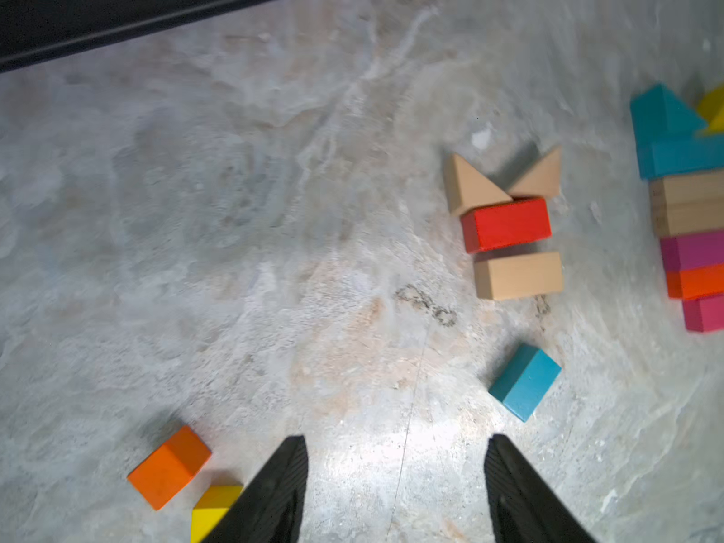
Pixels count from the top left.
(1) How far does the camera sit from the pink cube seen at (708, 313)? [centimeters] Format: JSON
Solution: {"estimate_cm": 26.6}
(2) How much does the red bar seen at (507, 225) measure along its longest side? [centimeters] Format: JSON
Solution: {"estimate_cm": 6.5}
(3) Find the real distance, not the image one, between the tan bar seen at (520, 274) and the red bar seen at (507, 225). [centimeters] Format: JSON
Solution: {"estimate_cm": 3.7}
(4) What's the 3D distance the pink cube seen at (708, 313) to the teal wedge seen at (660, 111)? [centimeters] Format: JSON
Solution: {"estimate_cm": 16.8}
